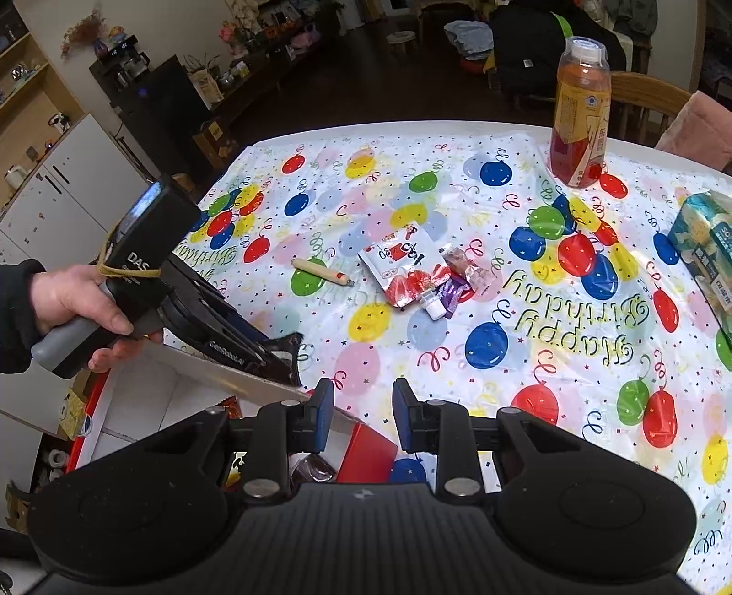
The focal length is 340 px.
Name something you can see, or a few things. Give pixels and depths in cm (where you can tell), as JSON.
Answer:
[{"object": "pouch", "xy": [403, 266], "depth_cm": 32.5}, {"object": "tall orange drink bottle", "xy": [581, 115], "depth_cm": 26.6}, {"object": "teal packet", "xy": [705, 247]}]

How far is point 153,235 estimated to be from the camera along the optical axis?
17.8cm

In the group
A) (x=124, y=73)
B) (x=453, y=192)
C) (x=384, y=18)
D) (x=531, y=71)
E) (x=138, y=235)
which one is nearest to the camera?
(x=138, y=235)

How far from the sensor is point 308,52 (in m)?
2.852

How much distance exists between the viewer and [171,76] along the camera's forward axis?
63.96 inches

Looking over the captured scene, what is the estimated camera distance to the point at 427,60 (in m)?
2.214

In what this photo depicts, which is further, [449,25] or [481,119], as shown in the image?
[449,25]

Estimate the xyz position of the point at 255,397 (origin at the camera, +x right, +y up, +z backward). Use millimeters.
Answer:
(-90, -77, -273)

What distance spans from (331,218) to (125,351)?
0.979ft

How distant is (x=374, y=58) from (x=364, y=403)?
3200 millimetres

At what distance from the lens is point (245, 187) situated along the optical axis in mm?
538

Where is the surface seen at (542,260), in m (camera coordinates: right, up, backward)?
(0.185, 0.046, -0.315)

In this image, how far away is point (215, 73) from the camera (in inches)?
86.03

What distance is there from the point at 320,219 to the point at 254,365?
249 mm

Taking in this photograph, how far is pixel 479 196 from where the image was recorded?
382 mm

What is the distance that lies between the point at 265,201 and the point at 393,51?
114.94 inches

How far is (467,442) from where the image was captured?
0.240 ft

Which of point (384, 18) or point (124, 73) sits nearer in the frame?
point (124, 73)
